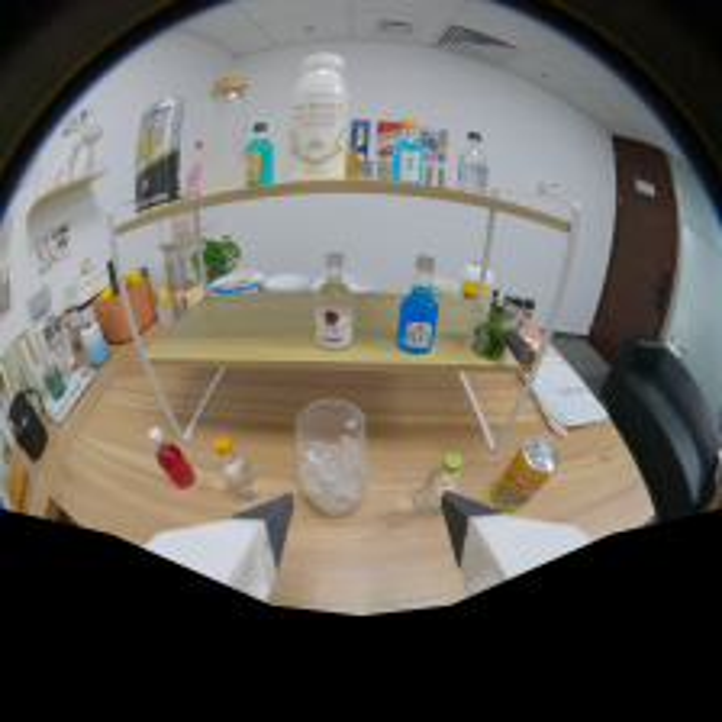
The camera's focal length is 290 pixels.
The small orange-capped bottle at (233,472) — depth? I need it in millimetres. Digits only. 270
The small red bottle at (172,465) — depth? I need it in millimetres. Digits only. 272
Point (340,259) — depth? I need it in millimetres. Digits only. 251
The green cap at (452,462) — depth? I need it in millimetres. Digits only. 249
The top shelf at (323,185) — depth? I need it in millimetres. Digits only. 184
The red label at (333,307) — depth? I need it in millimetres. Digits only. 264
